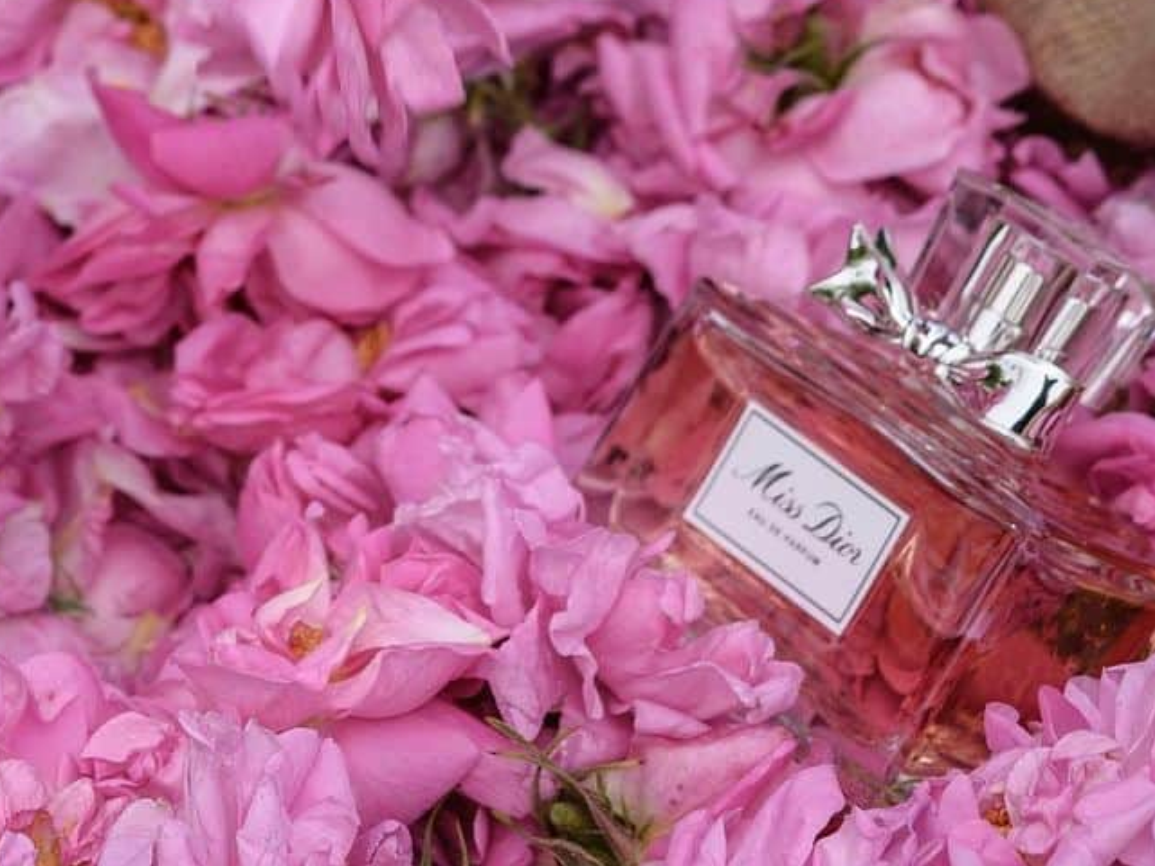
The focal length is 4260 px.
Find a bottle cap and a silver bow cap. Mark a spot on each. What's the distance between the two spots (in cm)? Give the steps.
Bottle cap: pixel (1033, 294), depth ~ 65.3 cm
Silver bow cap: pixel (943, 346), depth ~ 65.4 cm
Difference across the image ~ 1.6 cm
Depth difference = 65.4 - 65.3 = 0.1 cm
Total distance = sqrt(difference across the image**2 + depth difference**2) = sqrt(1.6**2 + 0.1**2) = 1.6 cm
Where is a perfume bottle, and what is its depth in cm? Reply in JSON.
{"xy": [903, 478], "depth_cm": 64.3}
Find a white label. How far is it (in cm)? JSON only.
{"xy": [795, 517], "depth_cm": 64.9}
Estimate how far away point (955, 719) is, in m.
0.65
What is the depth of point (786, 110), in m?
0.73
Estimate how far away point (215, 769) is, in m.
0.60
